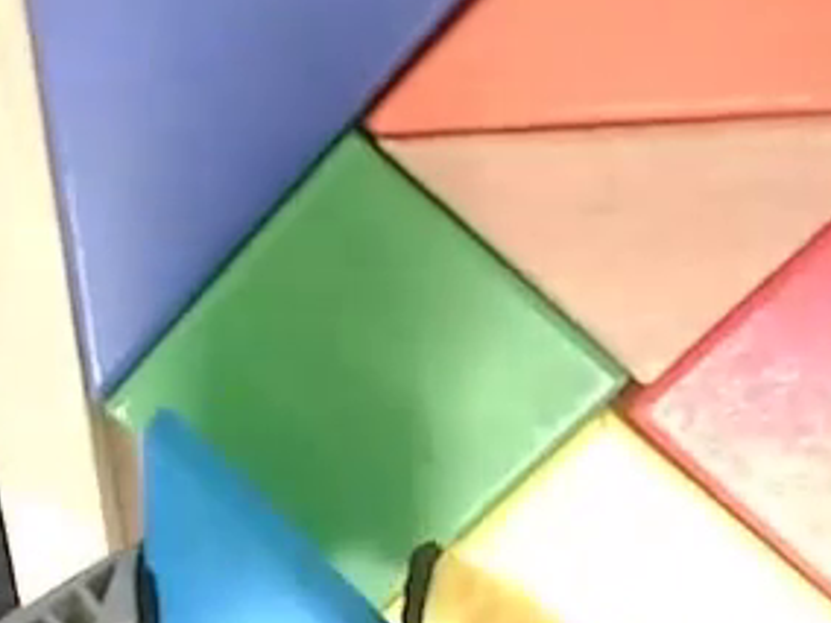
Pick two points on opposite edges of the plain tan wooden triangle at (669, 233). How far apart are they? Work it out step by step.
Physical size ≈ 2.3 cm
Edges: (663, 123), (677, 357)
Apparent size = sqrt((677 - 663)^2 + (357 - 123)^2) = 234 px
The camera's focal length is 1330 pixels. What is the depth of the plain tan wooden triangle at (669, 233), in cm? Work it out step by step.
Depth = focal length * physical size / apparent size = 1330 * 2.3 / 234 = 13.1 cm
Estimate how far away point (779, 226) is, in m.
0.126
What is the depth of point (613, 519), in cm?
14.0
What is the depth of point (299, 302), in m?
0.129
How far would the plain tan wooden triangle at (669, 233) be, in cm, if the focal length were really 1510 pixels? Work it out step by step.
Depth = focal length * physical size / apparent size = 1510 * 2.3 / 234 = 14.8 cm
